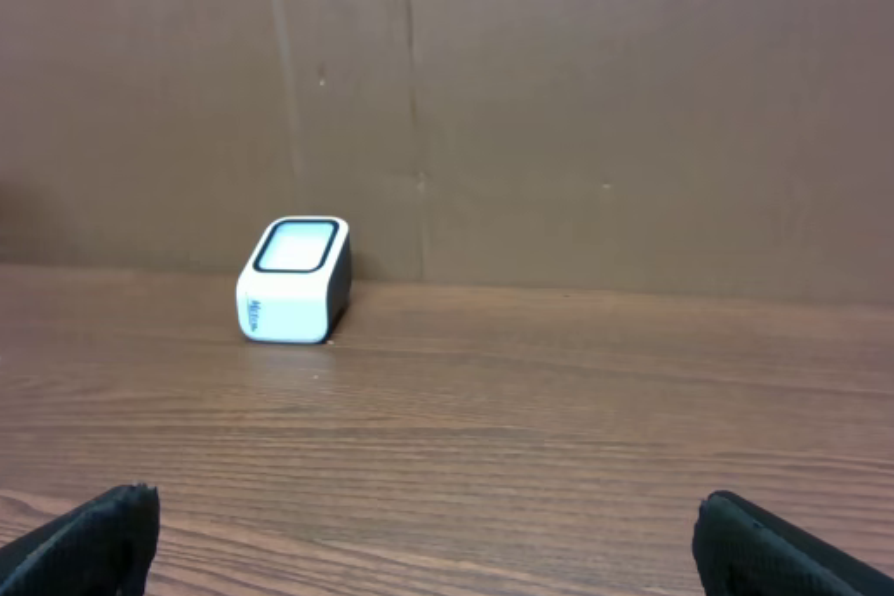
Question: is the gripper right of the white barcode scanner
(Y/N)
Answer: Y

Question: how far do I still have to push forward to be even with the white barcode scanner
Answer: 40.9 cm

